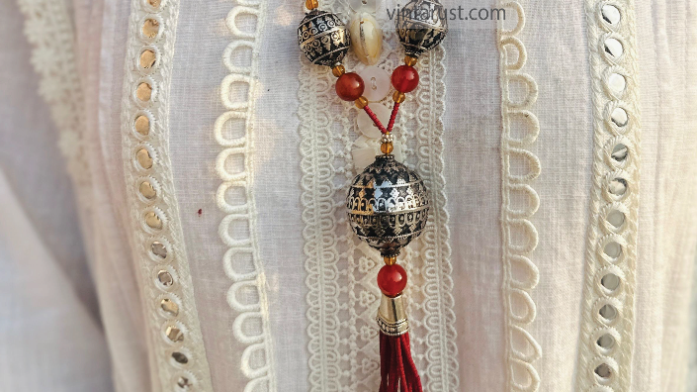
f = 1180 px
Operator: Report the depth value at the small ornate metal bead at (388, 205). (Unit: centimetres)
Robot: Approximately 50.3 cm
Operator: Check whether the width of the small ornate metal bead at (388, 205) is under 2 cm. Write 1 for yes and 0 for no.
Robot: 0
